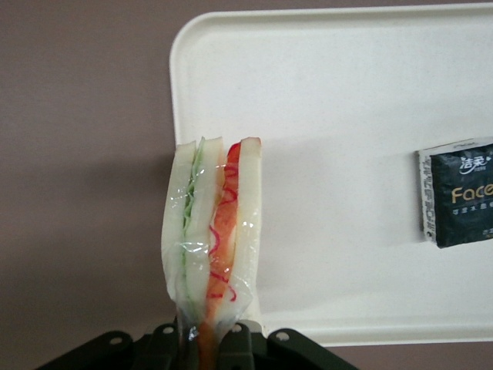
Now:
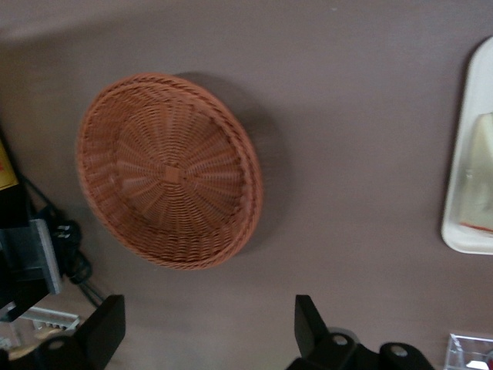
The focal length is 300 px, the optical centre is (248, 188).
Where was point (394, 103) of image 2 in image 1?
[91, 125]
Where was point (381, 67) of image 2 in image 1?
[61, 68]
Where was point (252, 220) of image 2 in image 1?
out of view
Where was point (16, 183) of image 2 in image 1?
out of view
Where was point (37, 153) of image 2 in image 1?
out of view
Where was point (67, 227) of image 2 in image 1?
out of view
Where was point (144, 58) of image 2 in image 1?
out of view
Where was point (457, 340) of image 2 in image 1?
out of view
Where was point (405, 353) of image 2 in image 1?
on the gripper
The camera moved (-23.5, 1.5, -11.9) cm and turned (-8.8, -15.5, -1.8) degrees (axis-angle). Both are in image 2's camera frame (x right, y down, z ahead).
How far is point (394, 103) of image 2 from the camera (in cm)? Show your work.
In image 1: (91, 125)
Lens distortion: small
Without the rotation = (91, 125) rotated by (8.8, 15.5, 1.8) degrees = (182, 80)
Shift in x = 182 − 394 = -212 px
Pixels from centre = 182 − 248 = -66 px
Depth = (focal length × move right − pixels from centre × move ahead) / shift = (300 × (-23.5) − (-66) × (-11.9)) / (-212) = (-7050 − 785.4) / (-212) = -7835.4 / (-212) = 37.0 cm
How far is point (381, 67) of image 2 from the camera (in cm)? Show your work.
In image 1: (61, 68)
Lens distortion: small
Without the rotation = (61, 68) rotated by (8.8, 15.5, 1.8) degrees = (155, 25)
Shift in x = 155 − 381 = -226 px
Pixels from centre = 155 − 248 = -93 px
Depth = (focal length × move right − pixels from centre × move ahead) / shift = (300 × (-23.5) − (-93) × (-11.9)) / (-226) = (-7050 − 1106.7) / (-226) = -8156.7 / (-226) = 36.1 cm
